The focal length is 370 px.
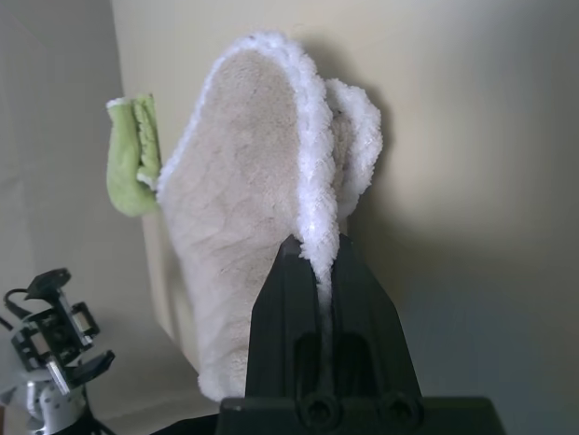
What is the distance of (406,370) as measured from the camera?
2.91 inches

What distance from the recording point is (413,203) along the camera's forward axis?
0.485ft

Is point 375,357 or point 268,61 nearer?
point 375,357

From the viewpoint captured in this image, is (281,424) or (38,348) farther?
(38,348)

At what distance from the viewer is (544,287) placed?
0.110 meters

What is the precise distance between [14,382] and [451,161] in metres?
0.421

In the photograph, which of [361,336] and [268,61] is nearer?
[361,336]

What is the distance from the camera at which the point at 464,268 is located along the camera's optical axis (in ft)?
0.432

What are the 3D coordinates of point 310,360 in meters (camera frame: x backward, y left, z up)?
(-0.079, -0.005, -0.031)

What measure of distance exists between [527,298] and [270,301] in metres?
0.083

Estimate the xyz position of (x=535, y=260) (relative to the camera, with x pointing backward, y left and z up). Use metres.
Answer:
(-0.111, -0.075, -0.013)

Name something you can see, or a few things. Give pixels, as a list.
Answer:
- green cloth (136,167)

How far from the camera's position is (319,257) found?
0.099 meters

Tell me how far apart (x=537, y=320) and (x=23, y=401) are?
43.1cm

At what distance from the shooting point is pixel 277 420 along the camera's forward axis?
0.059m

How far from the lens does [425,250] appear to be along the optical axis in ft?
0.478

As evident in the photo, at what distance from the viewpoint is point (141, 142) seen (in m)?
0.506
